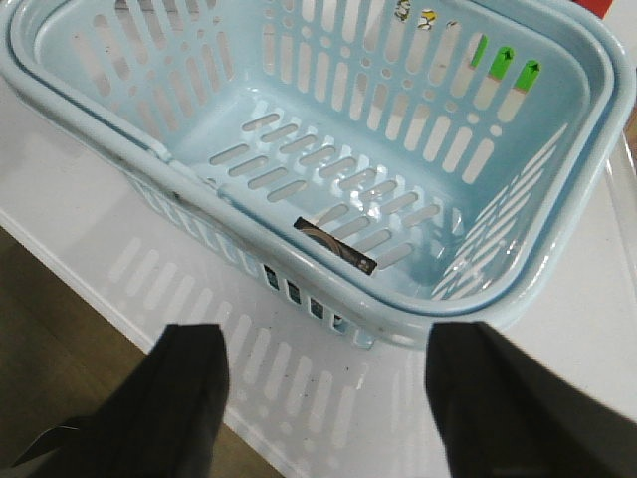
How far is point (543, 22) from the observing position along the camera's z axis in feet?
0.956

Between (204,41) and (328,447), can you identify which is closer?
(328,447)

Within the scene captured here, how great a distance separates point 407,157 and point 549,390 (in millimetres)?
372

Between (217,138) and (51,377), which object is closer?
(217,138)

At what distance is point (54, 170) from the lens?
17.45 inches

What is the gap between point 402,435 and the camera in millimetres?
352

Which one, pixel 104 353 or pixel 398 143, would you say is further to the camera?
pixel 104 353

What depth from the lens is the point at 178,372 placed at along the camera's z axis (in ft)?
0.299

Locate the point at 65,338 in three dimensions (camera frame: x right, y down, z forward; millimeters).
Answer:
(-600, 265, 1187)

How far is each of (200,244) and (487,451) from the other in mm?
362

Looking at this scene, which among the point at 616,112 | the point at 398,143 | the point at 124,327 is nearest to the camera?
the point at 616,112

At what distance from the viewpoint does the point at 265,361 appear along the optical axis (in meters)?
0.372

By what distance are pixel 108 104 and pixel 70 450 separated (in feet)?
1.065

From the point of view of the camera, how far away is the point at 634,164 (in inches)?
18.03

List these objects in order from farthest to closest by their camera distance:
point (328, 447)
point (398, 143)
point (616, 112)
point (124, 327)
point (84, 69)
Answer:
point (398, 143) > point (124, 327) > point (328, 447) > point (84, 69) > point (616, 112)

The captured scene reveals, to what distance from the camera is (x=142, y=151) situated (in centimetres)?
23.4

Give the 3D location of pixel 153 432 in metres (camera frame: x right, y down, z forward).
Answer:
(-0.025, 0.032, 0.077)

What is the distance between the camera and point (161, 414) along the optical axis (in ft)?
0.264

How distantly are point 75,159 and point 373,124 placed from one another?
27.2 cm

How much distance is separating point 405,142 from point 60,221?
304mm

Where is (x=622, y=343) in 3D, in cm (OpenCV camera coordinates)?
(24.1, 9.1, 38.8)

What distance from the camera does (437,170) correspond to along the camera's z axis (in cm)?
42.8

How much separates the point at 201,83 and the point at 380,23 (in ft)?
0.539
